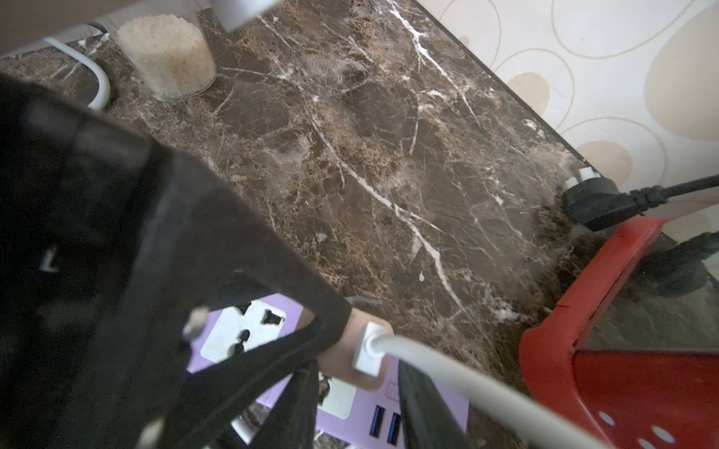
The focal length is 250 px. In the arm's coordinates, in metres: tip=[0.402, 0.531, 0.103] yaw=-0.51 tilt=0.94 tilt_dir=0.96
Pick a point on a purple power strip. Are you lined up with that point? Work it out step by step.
Purple power strip: pixel (350, 429)
Spot straight below the gripper: (359, 366)
Offset right in the picture: about 0.002 m
Offset up in the picture: about -0.028 m
Picture right, in the arm's axes = (cos(yaw), sin(yaw)) = (cos(-0.51), sin(-0.51)) = (0.873, -0.488)
Picture up, in the arm's axes = (-sin(yaw), cos(yaw)) = (0.488, 0.873)
Move = offset right * picture right + offset up * picture up = 0.002 * (0.873, -0.488) + (-0.028) * (0.488, 0.873) = (-0.012, -0.025) m
New position = tip + move = (0.402, 0.531) + (-0.012, -0.025) = (0.390, 0.506) m
Distance to move = sqrt((-0.012)^2 + (-0.025)^2) = 0.028 m
Lined up (within 0.02 m)? 0.028 >= 0.02, so no
